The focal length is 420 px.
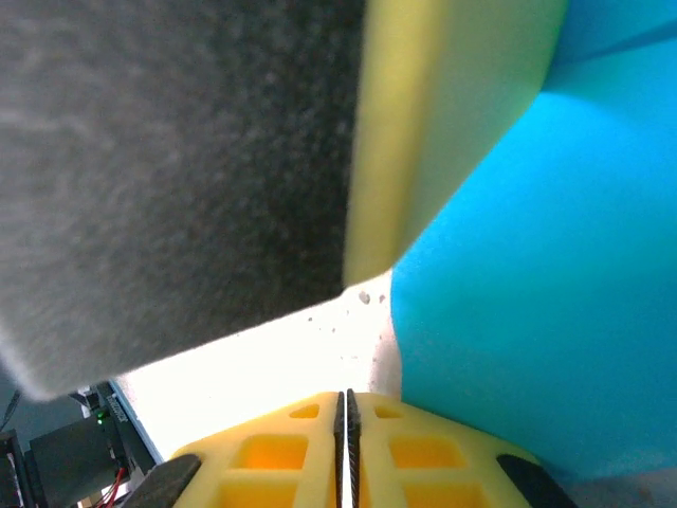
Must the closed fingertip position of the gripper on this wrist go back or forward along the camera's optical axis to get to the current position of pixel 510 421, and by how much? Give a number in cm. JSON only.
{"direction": "back", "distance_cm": 2.4}

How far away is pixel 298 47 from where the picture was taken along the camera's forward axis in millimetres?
25

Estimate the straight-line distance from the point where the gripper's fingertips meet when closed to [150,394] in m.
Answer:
0.226

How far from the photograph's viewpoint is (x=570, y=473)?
0.207ft

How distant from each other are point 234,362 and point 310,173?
0.447 feet

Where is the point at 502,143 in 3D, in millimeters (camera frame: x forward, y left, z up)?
(61, -24, 17)

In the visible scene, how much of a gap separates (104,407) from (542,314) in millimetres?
407

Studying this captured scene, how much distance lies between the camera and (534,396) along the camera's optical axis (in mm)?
65

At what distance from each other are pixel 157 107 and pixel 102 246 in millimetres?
12

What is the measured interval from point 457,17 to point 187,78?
0.019 m

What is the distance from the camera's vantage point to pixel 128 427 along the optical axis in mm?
347

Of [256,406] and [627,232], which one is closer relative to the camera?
[627,232]

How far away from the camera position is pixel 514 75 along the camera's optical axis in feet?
0.146

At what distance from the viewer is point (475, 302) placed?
0.070 m

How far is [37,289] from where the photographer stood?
0.032 m

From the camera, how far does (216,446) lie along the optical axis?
65 mm

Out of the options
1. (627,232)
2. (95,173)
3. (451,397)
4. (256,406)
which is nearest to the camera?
(95,173)

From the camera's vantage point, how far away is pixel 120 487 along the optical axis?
356 mm

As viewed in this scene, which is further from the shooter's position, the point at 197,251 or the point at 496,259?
the point at 496,259

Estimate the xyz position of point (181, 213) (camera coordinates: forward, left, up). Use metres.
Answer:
(0.031, 0.012, 0.003)

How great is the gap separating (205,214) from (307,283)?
0.011 meters

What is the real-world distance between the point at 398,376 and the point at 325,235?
0.201 ft

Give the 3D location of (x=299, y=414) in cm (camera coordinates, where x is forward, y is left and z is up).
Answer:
(7.9, 0.8, -3.0)

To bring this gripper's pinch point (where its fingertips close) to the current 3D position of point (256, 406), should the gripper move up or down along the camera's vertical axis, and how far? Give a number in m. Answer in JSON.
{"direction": "down", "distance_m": 0.018}

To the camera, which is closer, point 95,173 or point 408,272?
point 95,173

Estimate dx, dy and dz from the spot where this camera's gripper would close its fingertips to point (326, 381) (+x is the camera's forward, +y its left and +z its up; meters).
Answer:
(0.017, 0.005, 0.002)

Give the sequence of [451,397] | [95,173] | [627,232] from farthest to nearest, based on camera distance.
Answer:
[451,397] > [627,232] > [95,173]
